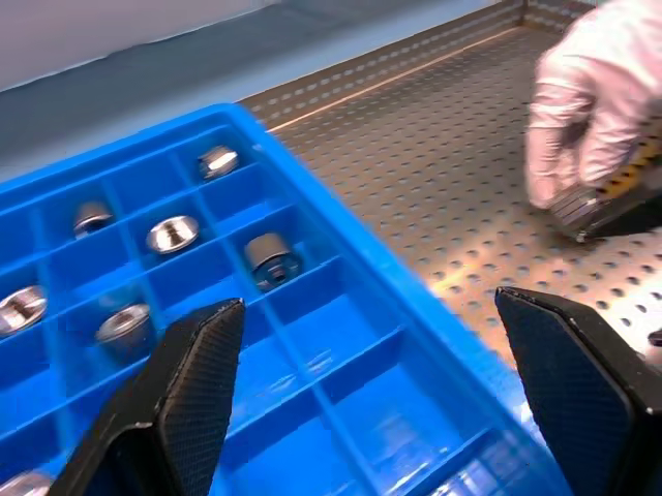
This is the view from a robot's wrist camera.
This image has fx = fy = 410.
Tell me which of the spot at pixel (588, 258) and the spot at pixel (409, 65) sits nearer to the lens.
the spot at pixel (588, 258)
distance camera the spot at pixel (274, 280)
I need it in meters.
roughly 0.247 m
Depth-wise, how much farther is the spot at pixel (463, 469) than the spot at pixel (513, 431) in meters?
roughly 0.024 m
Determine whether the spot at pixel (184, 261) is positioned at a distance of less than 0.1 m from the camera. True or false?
false
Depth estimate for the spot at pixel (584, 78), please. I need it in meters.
roughly 0.226 m
